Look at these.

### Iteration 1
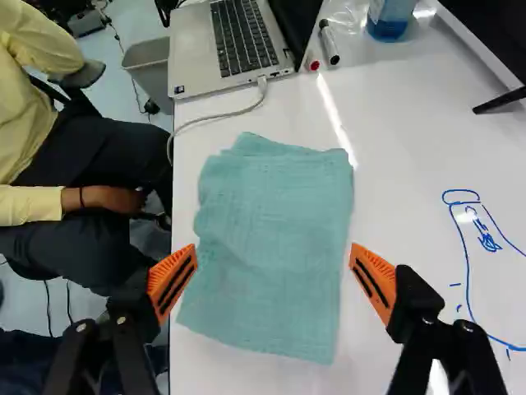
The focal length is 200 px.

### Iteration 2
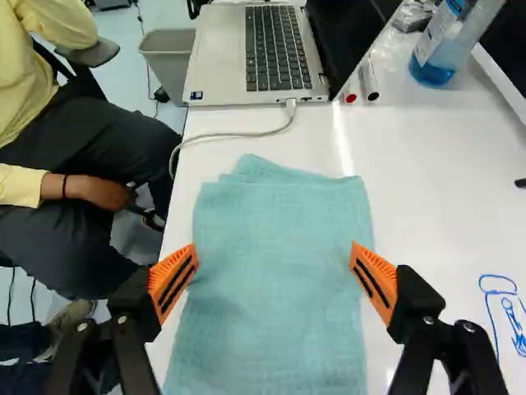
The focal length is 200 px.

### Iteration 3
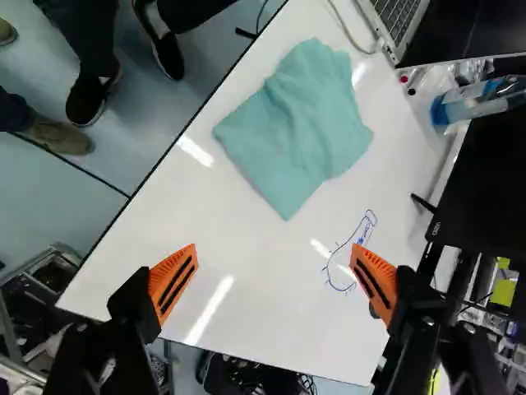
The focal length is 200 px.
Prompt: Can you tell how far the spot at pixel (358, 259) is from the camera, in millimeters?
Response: Around 167 mm.

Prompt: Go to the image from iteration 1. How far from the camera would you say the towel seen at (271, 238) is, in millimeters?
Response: 214 mm or so.

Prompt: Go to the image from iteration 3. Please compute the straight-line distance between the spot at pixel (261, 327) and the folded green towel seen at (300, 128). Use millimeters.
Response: Just about 284 mm.

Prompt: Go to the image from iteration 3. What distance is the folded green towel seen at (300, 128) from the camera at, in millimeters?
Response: 273 mm, roughly.

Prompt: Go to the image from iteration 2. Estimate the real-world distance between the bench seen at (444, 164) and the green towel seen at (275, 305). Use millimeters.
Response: My estimate is 284 mm.

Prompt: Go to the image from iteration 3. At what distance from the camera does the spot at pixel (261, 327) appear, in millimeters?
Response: It's roughly 279 mm from the lens.

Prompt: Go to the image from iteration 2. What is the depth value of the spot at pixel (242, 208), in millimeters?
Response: About 215 mm from the camera.

